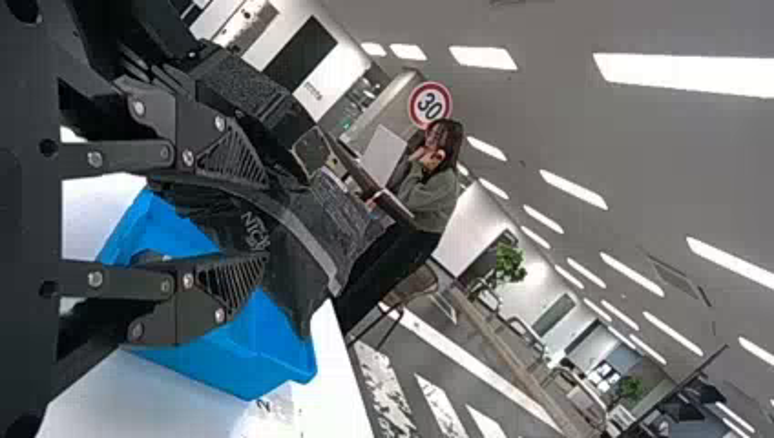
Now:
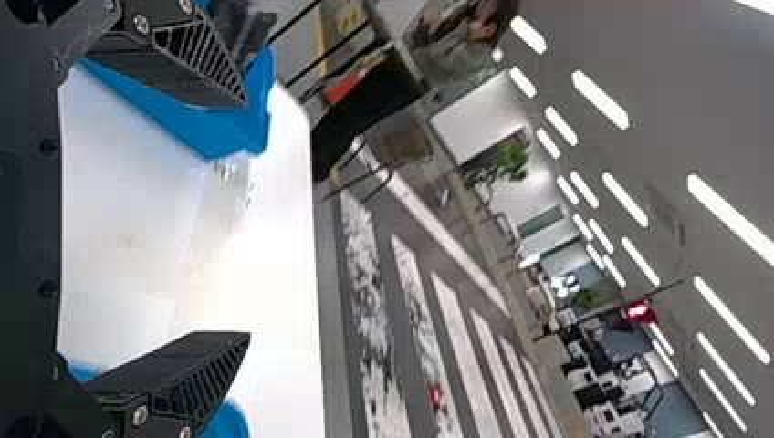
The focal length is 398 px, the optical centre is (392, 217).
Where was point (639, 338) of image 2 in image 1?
[712, 423]
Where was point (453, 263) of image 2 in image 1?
[483, 385]
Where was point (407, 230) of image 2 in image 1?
[427, 363]
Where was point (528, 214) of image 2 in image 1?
[539, 310]
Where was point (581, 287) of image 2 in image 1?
[620, 375]
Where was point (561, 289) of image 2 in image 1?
[600, 382]
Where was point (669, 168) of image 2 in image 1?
[663, 236]
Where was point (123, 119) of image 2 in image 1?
[150, 390]
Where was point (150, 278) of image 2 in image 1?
out of view
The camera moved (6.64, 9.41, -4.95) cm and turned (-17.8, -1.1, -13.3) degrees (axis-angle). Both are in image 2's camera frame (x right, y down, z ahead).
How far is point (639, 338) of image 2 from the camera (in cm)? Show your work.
Match in image 1: (712, 423)
Lens distortion: small
Corrected for the turn = (712, 423) rotated by (17.8, 1.1, 13.3) degrees = (647, 345)
Parallax in x = 647 − 639 = 8 px, too small to triangulate
Estimated depth ≈ 655.5 cm
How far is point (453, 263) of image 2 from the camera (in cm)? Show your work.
Match in image 1: (483, 385)
Lens distortion: small
Corrected for the turn = (483, 385) rotated by (17.8, 1.1, 13.3) degrees = (459, 269)
Parallax in x = 459 − 453 = 6 px, too small to triangulate
Estimated depth ≈ 496.0 cm
